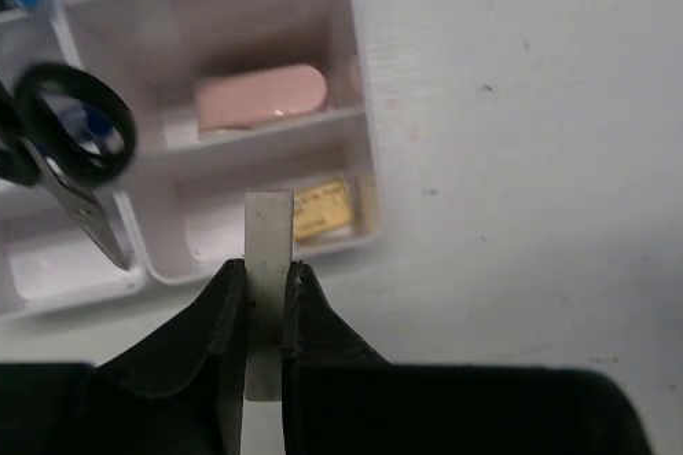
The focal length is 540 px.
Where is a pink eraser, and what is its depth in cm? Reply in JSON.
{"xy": [259, 98], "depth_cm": 24.4}
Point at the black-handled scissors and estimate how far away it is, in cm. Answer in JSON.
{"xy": [35, 139], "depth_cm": 15.9}
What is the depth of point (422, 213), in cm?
28.1
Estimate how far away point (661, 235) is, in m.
0.278
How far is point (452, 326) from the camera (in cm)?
28.0
